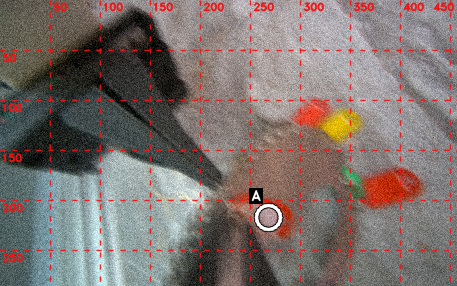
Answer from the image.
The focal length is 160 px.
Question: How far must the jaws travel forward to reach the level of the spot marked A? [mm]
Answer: Roughly 16 mm

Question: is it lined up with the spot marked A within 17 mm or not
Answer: No

